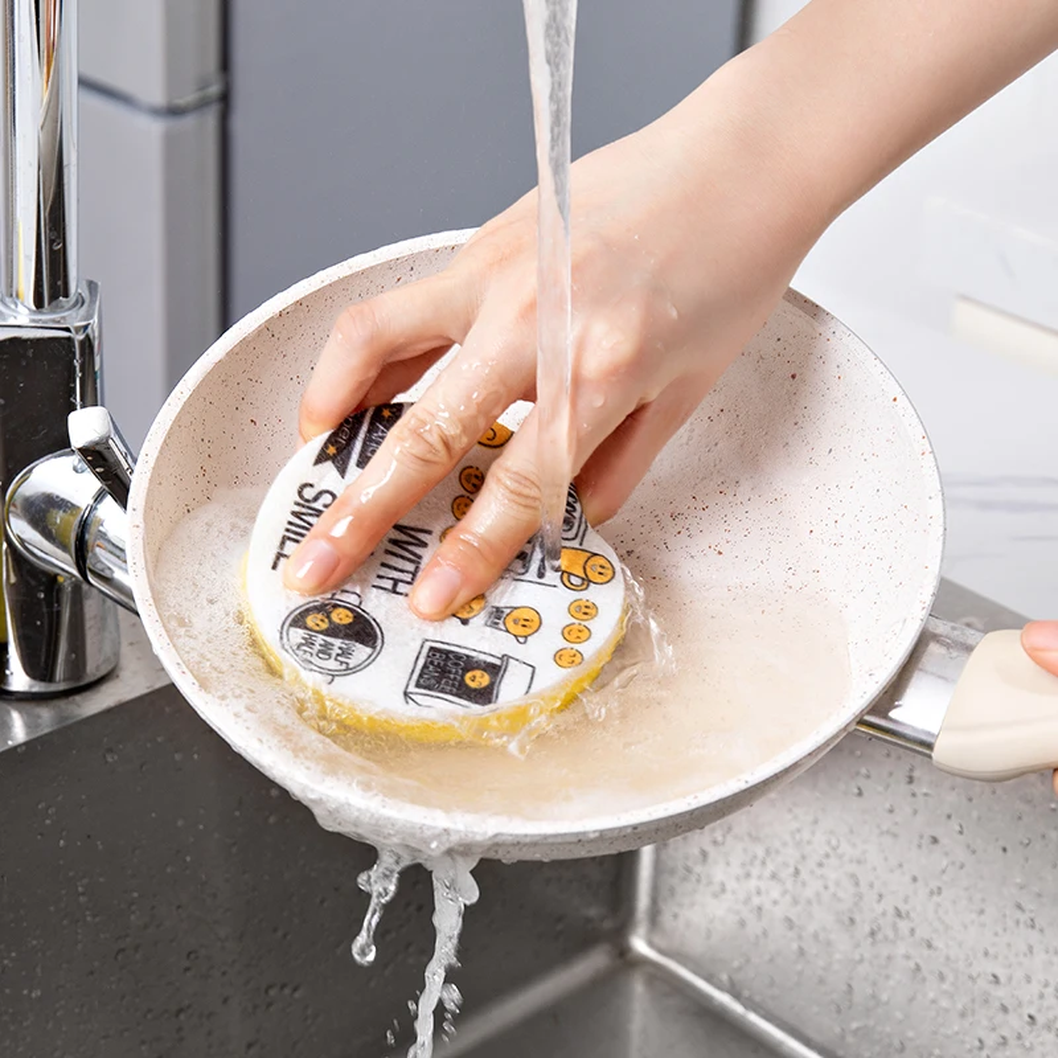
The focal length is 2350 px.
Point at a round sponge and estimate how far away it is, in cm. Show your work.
Location: (406, 648)
Opposite edges: (250, 545), (605, 661)
Size in the image = √((605 − 250)² + (661 − 545)²) = 373 px
Physical size ≈ 9.8 cm
Distance from the camera = focal length × physical size ÷ size in the image = 2350 × 9.8 ÷ 373 = 61.7 cm
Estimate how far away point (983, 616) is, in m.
0.81
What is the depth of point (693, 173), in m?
0.63
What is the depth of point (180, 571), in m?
0.62
